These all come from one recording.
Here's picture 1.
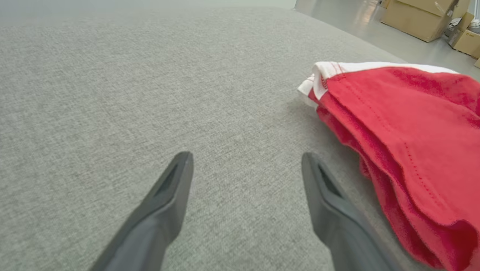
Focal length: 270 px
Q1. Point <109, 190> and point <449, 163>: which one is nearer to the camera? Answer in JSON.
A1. {"answer": "point <109, 190>"}

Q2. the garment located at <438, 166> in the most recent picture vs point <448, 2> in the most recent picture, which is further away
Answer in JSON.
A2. {"answer": "point <448, 2> in the most recent picture"}

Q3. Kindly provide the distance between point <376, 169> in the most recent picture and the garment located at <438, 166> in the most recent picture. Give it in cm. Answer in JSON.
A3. {"answer_cm": 3.7}

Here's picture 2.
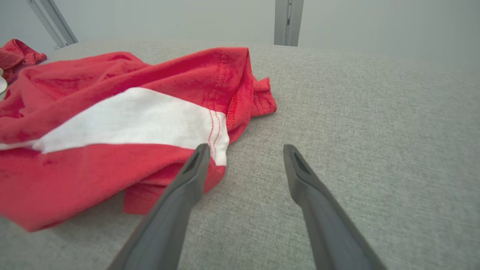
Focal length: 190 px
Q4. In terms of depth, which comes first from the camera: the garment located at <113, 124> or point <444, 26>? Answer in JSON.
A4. {"answer": "garment located at <113, 124>"}

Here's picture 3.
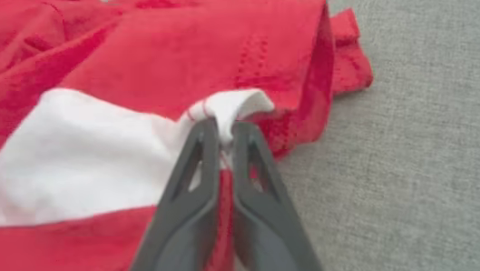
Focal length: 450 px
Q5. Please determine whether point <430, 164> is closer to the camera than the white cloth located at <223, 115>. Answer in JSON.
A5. {"answer": false}

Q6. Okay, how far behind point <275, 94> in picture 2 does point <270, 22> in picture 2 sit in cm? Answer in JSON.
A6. {"answer_cm": 35.5}

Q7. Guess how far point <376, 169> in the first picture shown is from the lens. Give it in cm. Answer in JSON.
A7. {"answer_cm": 16.4}

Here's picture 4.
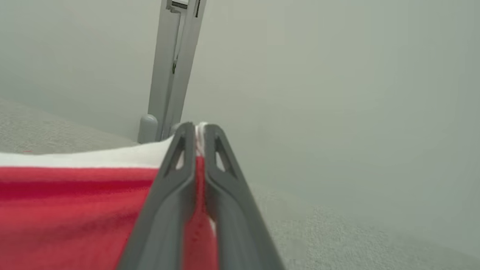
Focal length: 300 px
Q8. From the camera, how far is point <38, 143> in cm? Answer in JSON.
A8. {"answer_cm": 29.1}

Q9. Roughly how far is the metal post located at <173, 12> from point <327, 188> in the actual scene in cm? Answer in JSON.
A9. {"answer_cm": 46.4}

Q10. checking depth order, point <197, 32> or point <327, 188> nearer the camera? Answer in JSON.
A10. {"answer": "point <197, 32>"}

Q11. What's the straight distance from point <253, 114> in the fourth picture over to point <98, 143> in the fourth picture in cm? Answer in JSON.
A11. {"answer_cm": 33.7}

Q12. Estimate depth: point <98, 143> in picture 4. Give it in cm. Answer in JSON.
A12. {"answer_cm": 32.7}

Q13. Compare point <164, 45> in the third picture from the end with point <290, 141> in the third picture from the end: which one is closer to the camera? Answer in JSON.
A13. {"answer": "point <290, 141> in the third picture from the end"}

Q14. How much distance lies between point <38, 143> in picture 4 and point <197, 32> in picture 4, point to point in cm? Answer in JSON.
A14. {"answer_cm": 34.1}

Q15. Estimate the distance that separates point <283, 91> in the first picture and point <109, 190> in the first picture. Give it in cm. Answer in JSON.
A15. {"answer_cm": 16.2}

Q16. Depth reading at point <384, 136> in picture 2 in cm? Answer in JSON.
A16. {"answer_cm": 14.3}

